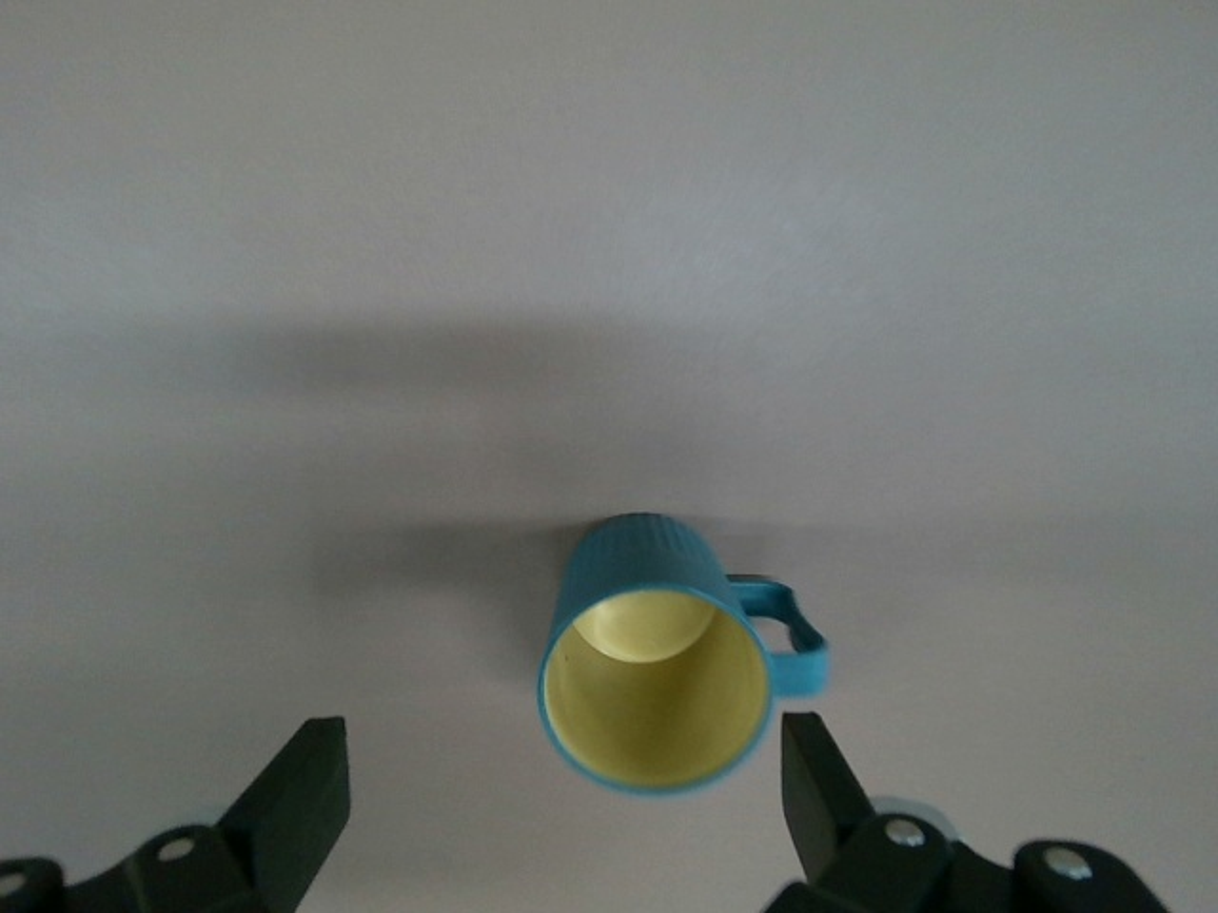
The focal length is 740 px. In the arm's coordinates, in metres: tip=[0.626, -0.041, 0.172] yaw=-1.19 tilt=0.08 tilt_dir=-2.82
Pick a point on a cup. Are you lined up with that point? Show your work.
Cup: at (659, 678)
Spot straight below the gripper: (587, 516)
Gap right in the picture ≈ 0.031 m
Gap up in the picture ≈ -0.073 m
Picture right, in the arm's axes = (cos(yaw), sin(yaw)) = (cos(-1.19), sin(-1.19)) = (0.372, -0.928)
Picture up, in the arm's axes = (-sin(yaw), cos(yaw)) = (0.928, 0.372)
Move = gap right × picture right + gap up × picture up = 0.031 × (0.372, -0.928) + (-0.073) × (0.928, 0.372) = (-0.056, -0.056) m
Target = tip + move = (0.626, -0.041) + (-0.056, -0.056) = (0.570, -0.097) m
Length of the move = √((-0.056)² + (-0.056)²) = 0.079 m
Lined up (within 0.02 m)? 0.079 ≥ 0.02, so no
